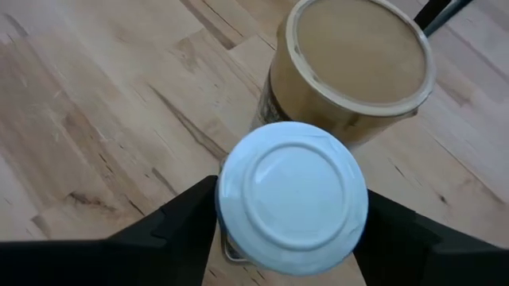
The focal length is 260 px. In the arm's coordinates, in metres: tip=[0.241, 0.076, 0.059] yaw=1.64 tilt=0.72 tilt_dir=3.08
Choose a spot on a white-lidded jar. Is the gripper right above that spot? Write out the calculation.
White-lidded jar: pixel (292, 197)
Spot straight below the gripper: (280, 188)
Error right in the image: about -0.005 m (measured parallel to the ground, though from here the point appears right of the landing spot)
Error up in the image: about -0.009 m
Image right, in the arm's axes = (cos(yaw), sin(yaw)) = (cos(1.64), sin(1.64)) = (-0.069, 0.998)
Image up, in the arm's axes = (-sin(yaw), cos(yaw)) = (-0.998, -0.069)
Move = error right * image right + error up * image up = -0.005 * (-0.069, 0.998) + (-0.009) * (-0.998, -0.069) = (0.009, -0.004) m
Goal = tip + move = (0.241, 0.076) + (0.009, -0.004) = (0.250, 0.072) m
Distance to move = sqrt(0.009^2 + (-0.004)^2) = 0.010 m
Lined up (within 0.02 m)? 0.010 < 0.02, so yes
